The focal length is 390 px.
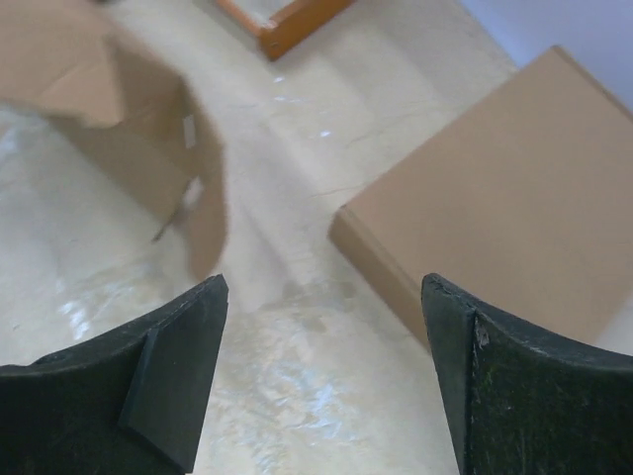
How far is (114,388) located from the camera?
72 mm

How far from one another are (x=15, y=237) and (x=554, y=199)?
1.359ft

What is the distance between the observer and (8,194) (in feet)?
0.998

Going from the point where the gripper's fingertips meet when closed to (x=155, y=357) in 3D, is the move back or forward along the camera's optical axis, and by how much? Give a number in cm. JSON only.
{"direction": "back", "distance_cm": 6.1}

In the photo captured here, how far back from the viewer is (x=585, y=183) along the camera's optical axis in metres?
0.300

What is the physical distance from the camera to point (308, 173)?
342 mm

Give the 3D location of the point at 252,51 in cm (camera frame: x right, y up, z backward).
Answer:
(-6.8, 18.5, -37.4)

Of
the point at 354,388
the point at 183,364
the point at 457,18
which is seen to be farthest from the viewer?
the point at 457,18

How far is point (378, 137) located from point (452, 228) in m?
0.130

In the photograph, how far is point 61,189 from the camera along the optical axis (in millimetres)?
311

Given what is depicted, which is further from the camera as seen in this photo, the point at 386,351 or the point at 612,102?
the point at 612,102

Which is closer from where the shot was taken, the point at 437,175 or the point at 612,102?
the point at 437,175

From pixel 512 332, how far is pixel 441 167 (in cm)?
22.1

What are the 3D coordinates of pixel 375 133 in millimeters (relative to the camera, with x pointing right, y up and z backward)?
(49, 102, -363)

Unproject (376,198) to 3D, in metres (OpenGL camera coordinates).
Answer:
(0.037, 0.031, -0.275)

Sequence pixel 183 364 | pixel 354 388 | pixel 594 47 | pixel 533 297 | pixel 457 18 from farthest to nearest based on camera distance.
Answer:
pixel 457 18 → pixel 594 47 → pixel 354 388 → pixel 533 297 → pixel 183 364

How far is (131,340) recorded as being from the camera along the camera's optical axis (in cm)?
8.6

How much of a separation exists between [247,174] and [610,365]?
0.305 metres

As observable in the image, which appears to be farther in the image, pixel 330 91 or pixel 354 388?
pixel 330 91

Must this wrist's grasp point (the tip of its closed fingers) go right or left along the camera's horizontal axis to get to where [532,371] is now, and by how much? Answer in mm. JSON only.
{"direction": "right", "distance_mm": 39}

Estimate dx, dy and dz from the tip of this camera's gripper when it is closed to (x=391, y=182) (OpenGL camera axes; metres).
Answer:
(0.050, 0.059, -0.131)

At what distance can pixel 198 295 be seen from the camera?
12.1 cm

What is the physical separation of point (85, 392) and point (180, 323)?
1.61 inches

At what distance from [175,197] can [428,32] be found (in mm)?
314

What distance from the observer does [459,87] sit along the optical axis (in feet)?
1.286

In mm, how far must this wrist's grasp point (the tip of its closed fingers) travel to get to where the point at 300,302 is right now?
162

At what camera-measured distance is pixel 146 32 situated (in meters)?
0.366
